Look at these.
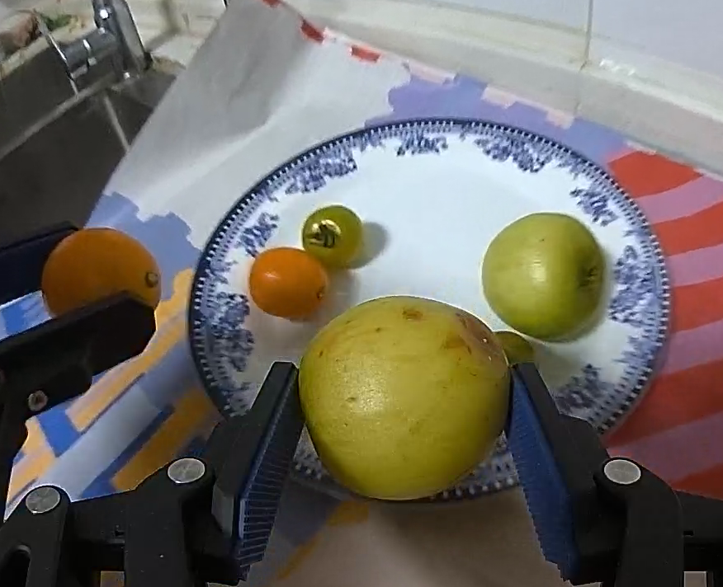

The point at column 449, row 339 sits 10.6 cm from the camera.
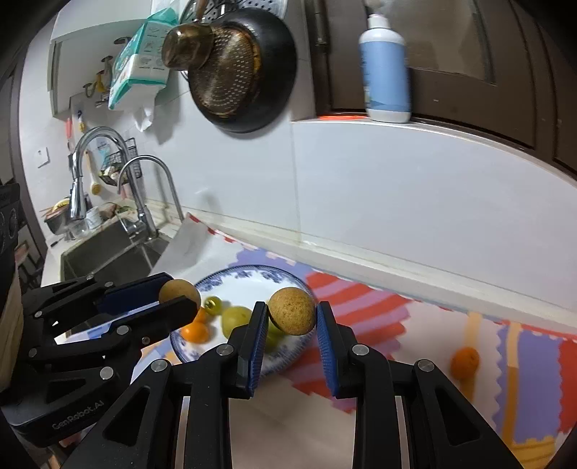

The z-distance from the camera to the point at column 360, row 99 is 26.6 cm.
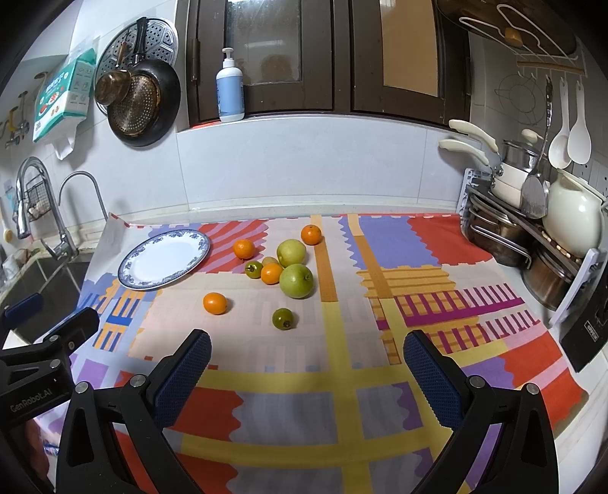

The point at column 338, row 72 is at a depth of 41.2 cm.
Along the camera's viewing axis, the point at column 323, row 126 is 43.8 cm out.
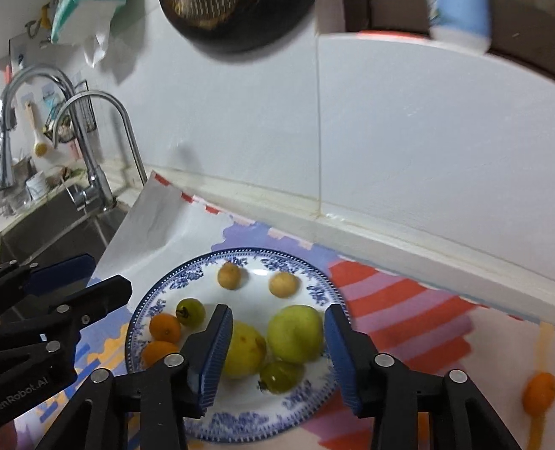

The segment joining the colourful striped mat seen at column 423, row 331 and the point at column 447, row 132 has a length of 18.4 cm.
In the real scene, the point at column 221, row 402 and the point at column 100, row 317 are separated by 12.1 cm, point to point.
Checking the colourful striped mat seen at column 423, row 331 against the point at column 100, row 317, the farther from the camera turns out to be the colourful striped mat seen at column 423, row 331.
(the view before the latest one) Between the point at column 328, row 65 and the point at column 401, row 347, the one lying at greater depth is the point at column 328, row 65.
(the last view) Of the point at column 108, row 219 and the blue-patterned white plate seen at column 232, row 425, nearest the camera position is the blue-patterned white plate seen at column 232, row 425.
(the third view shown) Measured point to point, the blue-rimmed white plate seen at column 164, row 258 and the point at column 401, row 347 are 46.2 cm apart.
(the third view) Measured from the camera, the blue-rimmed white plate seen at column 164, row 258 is 42.6 cm away.
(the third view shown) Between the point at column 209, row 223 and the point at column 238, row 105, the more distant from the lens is the point at column 209, row 223.
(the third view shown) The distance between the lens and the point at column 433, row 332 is 27.6 cm.
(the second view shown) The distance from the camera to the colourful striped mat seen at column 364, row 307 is 30.2 cm.
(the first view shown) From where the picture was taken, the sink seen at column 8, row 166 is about 44.9 cm away.
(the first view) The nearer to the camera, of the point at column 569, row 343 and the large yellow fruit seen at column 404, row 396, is the large yellow fruit seen at column 404, row 396.
